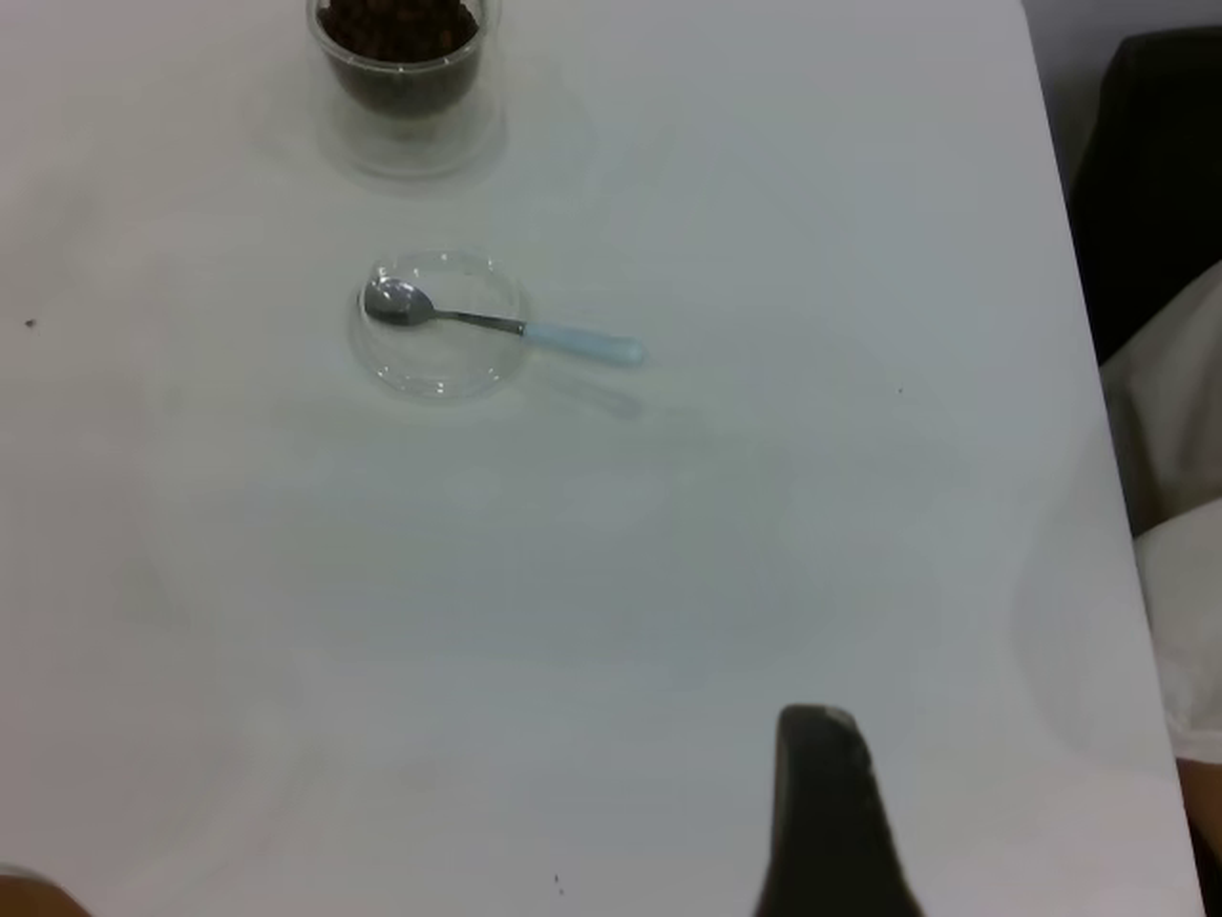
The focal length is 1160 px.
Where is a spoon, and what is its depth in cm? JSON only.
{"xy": [396, 304], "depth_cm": 55.7}
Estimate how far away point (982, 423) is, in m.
0.560
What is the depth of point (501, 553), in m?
0.504
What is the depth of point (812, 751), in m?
0.112
